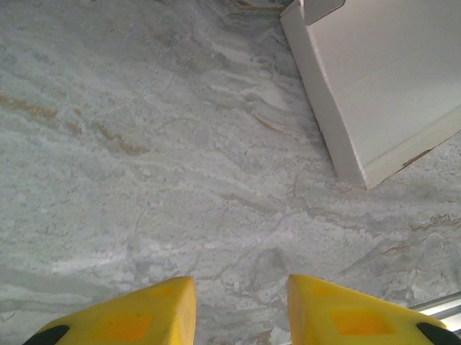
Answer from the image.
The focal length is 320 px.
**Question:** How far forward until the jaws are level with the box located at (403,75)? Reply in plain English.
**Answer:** The axial distance from the jaws to the box located at (403,75) is 20.8 cm.

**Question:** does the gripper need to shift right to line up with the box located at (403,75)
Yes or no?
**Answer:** Yes

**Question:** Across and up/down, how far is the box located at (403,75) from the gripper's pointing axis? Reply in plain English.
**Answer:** To line the gripper up with the box located at (403,75) in its own frame, it should move 13.7 cm to the right and 3.1 cm up.

